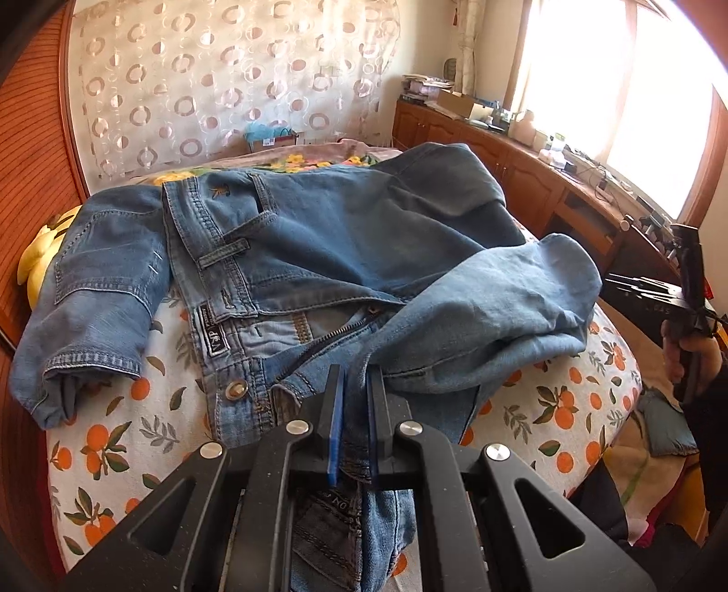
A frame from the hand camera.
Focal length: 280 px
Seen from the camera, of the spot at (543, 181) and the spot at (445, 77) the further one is the spot at (445, 77).
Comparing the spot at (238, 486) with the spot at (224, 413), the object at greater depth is the spot at (224, 413).
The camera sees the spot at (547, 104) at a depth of one hundred thirteen centimetres.
